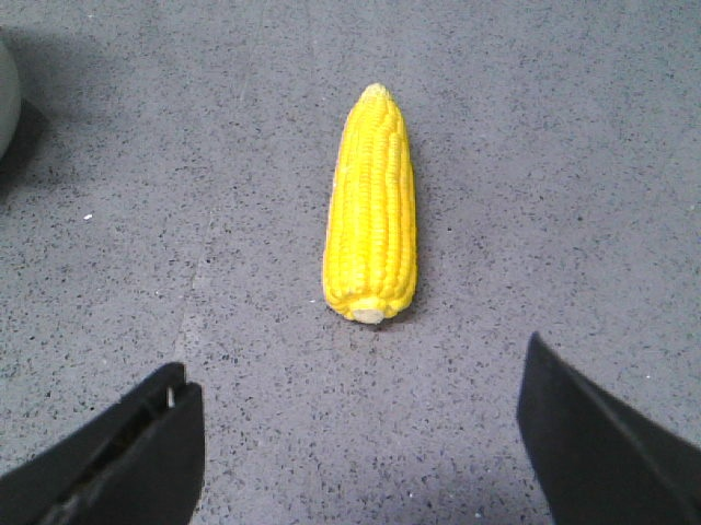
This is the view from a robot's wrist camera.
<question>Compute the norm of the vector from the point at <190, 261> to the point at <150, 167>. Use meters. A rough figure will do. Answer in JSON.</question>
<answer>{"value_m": 0.09}</answer>
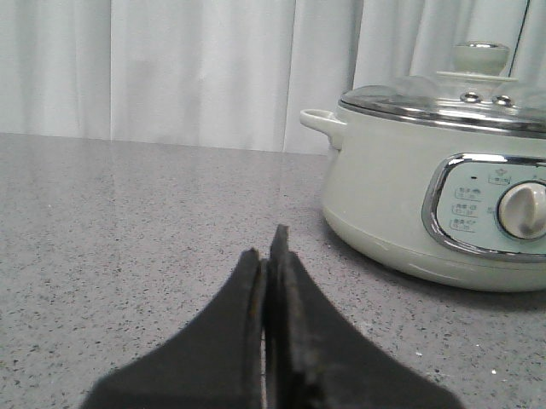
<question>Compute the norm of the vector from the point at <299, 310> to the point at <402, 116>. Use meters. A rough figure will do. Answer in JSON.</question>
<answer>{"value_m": 0.26}</answer>
